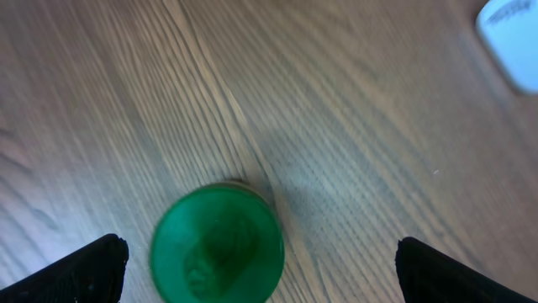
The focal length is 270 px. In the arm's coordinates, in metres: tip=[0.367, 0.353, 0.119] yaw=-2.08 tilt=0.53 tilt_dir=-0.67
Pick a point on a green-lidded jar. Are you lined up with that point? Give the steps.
Green-lidded jar: at (217, 252)
Spot straight below the gripper: (259, 229)
Error right in the image ≈ -0.021 m
Error up in the image ≈ -0.010 m
Image right, in the arm's axes = (cos(yaw), sin(yaw)) = (cos(-2.08), sin(-2.08)) = (-0.487, -0.873)
Image up, in the arm's axes = (-sin(yaw), cos(yaw)) = (0.873, -0.487)
Move = error right × image right + error up × image up = -0.021 × (-0.487, -0.873) + (-0.010) × (0.873, -0.487) = (0.001, 0.023) m
Target = tip + move = (0.367, 0.353) + (0.001, 0.023) = (0.368, 0.376) m
Distance to move = √(0.001² + 0.023²) = 0.023 m
Lined up (within 0.02 m)? 0.023 ≥ 0.02, so no
